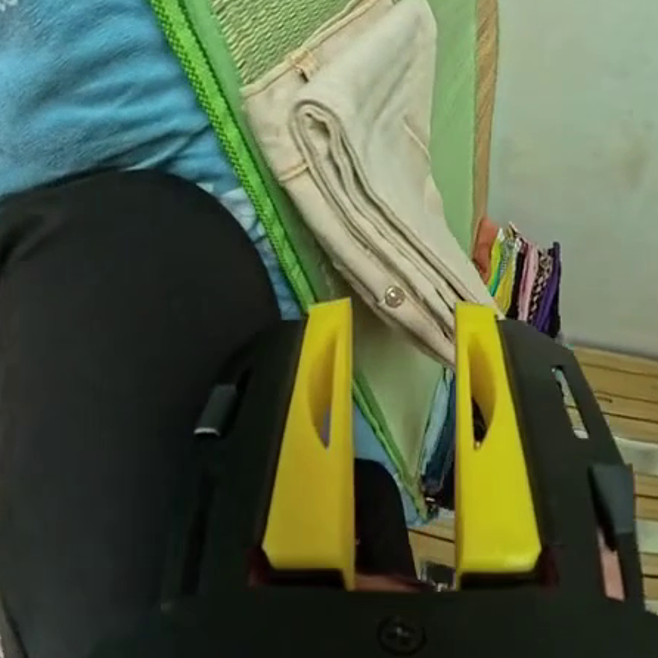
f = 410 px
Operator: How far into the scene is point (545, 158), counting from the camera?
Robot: ~1886 mm.
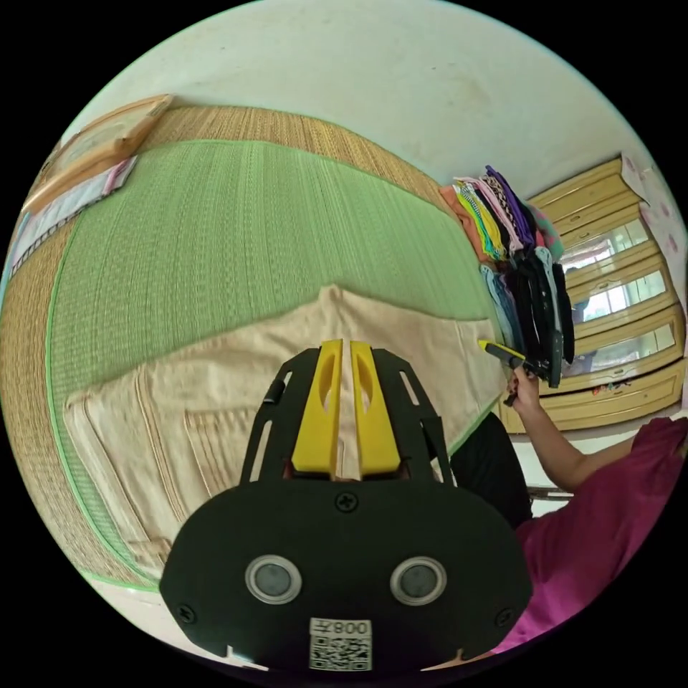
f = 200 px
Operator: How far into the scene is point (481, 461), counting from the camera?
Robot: ~659 mm.
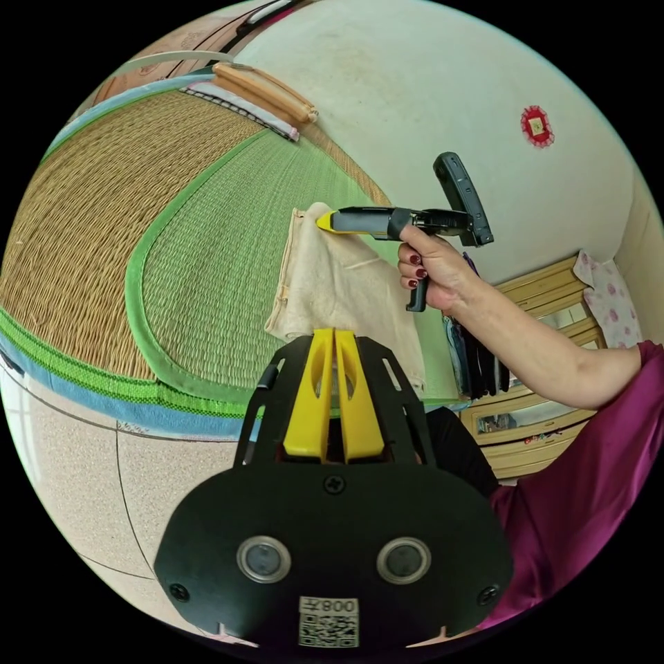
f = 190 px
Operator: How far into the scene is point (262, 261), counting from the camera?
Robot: ~322 mm.
